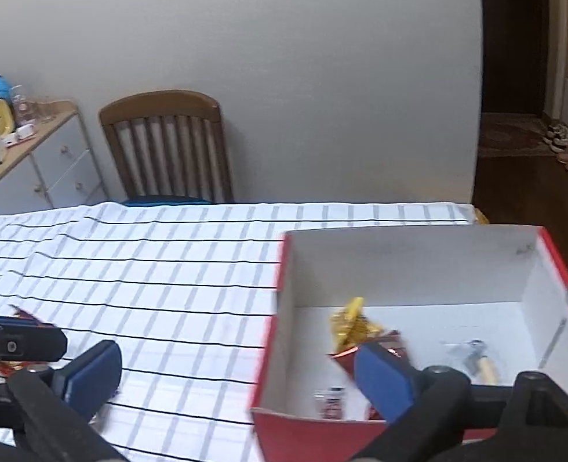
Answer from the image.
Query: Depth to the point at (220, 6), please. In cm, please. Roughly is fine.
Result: 110
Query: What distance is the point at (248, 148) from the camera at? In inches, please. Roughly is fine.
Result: 53
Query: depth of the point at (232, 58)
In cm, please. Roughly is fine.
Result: 119
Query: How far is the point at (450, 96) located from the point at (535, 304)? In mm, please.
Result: 959
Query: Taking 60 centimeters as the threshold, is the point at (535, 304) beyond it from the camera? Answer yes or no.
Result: No.
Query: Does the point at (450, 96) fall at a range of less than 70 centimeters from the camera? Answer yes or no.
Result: No.
